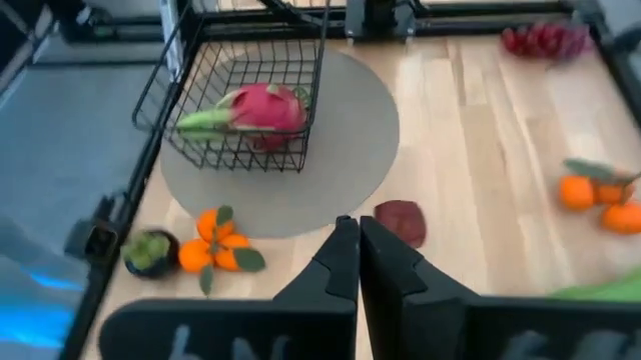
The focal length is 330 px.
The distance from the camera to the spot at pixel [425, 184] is 44.9 cm.
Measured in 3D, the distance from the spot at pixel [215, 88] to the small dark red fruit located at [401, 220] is 40.6 cm.
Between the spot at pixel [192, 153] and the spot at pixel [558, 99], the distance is 57.8 cm.
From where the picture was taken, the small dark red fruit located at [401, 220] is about 35.0 cm away.
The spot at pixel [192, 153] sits 50.2 cm from the camera.
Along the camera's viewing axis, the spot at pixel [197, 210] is 45.4 cm out.
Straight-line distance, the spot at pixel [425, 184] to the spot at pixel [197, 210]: 31.8 cm.
